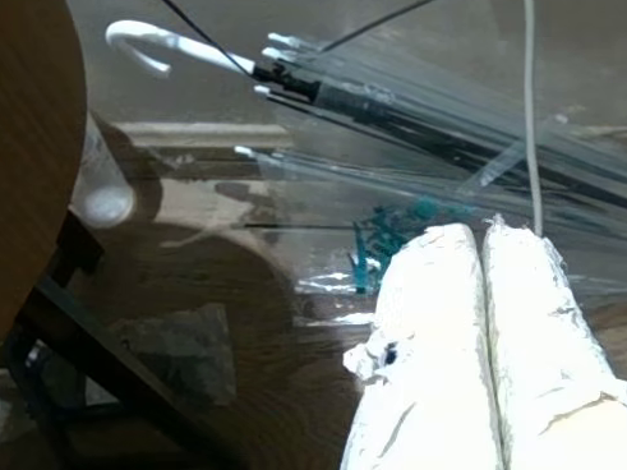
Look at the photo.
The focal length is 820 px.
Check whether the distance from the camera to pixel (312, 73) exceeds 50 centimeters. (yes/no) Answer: yes
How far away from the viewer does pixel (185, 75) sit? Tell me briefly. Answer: Approximately 76.1 centimeters.
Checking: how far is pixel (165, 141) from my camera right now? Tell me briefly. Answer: That's 84.8 centimeters.
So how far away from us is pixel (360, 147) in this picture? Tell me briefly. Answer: That's 69.8 centimeters.
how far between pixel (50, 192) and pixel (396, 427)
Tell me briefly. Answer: It comes to 28.9 centimeters.
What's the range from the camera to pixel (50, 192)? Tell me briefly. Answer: Close to 34.7 centimeters.
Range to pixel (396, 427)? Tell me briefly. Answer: It's roughly 8.4 centimeters from the lens.
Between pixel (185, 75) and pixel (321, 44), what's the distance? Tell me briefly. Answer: About 13.8 centimeters apart.
